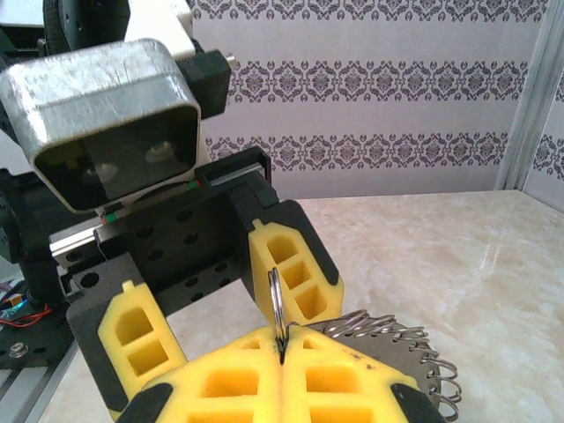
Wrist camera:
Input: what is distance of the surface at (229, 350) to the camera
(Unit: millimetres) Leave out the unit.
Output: 76
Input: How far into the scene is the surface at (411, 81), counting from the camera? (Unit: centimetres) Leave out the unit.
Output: 64.0
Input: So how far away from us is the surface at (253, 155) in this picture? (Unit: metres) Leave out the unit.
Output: 0.162
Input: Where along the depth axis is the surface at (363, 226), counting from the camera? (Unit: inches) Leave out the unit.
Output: 21.6
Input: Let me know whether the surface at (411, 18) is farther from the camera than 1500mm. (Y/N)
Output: N
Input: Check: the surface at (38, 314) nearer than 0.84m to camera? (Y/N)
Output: Y
